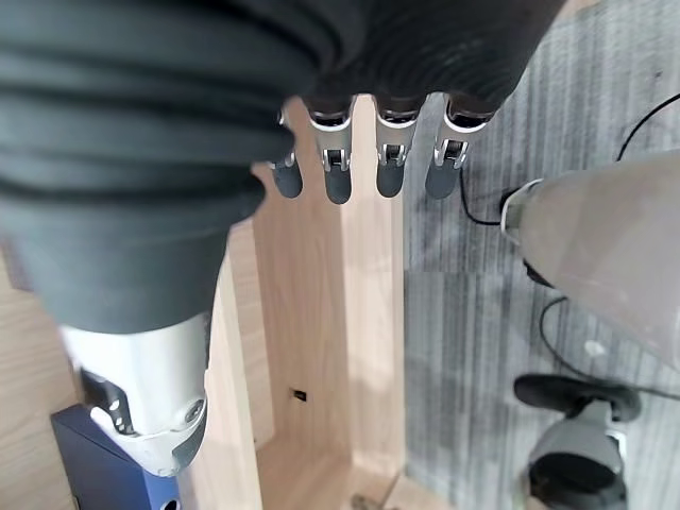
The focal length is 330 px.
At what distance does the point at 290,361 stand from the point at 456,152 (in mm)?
737

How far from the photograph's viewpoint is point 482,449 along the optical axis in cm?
71.2

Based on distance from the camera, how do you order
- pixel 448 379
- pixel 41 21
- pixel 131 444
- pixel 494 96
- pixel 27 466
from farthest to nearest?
pixel 448 379 > pixel 27 466 > pixel 494 96 > pixel 131 444 > pixel 41 21

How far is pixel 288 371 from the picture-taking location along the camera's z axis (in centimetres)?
83.2

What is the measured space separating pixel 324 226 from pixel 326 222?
10 millimetres

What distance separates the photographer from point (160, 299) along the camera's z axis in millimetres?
50

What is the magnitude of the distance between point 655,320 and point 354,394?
65.1cm

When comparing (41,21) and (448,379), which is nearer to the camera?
(41,21)

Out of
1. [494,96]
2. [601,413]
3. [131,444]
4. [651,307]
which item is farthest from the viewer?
[601,413]

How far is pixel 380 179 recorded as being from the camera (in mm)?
188

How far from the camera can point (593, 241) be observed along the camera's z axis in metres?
0.208

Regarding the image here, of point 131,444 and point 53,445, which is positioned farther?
point 53,445

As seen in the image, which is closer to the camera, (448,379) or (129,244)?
(129,244)

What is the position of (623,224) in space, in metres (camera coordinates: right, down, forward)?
(0.168, -0.025, 0.189)

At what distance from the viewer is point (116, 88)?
36 mm

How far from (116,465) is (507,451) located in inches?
27.64

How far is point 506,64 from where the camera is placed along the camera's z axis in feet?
0.228

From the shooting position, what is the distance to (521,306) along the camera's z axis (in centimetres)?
63.1

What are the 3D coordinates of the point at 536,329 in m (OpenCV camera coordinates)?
(0.391, 0.113, 0.626)

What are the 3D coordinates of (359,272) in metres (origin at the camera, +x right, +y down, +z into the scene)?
(0.070, 0.006, 0.693)

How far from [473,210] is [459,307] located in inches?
7.69

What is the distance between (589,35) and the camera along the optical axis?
0.509m

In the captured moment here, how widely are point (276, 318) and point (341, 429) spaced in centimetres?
30.4
